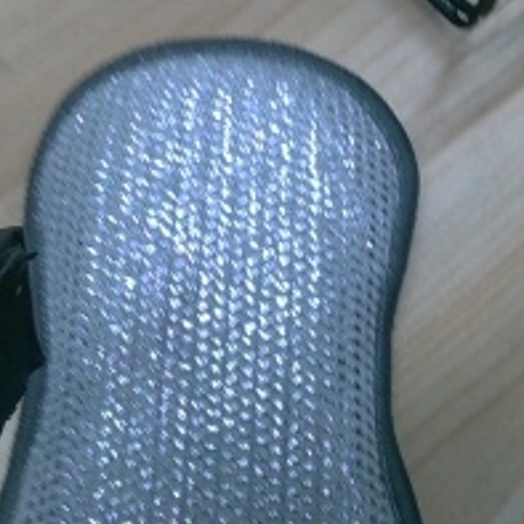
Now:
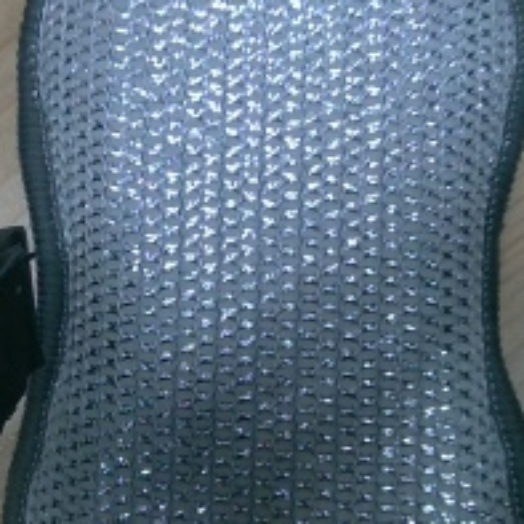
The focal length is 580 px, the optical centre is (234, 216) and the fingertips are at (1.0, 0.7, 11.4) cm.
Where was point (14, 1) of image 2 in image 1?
[27, 149]
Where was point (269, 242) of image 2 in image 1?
[203, 336]
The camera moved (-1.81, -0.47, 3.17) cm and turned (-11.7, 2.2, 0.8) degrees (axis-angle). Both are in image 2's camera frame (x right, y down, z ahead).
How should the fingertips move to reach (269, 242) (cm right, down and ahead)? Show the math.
Match in image 1: (203, 336)
Lens distortion: small
Corrected for the turn = (203, 336) rotated by (11.7, -2.2, -0.8) degrees = (182, 217)
Shift in x = 182 − 269 = -87 px
Pixels from centre = 182 − 234 = -52 px
Depth = (focal length × move right − pixels from centre × move ahead) ÷ shift = (580 × (-1.81) − (-52) × 3.17) ÷ (-87) = (-1049.8 − (-164.84)) ÷ (-87) = -884.96 ÷ (-87) = 10.2 cm
Right of the camera = (x − centre x) × depth ÷ focal length = (269 − 234) × 10.2 ÷ 580 = 0.6 cm
Down from the camera = (y − centre y) × depth ÷ focal length = (242 − 216) × 10.2 ÷ 580 = 0.5 cm
From the fingertips = (right, down, depth) − fingertips = (0.6, 0.5, 10.2) − (1.0, 0.7, 11.4) = (-0.4, -0.2, -1.2) cm
Would the fingertips close on that exact spot? yes
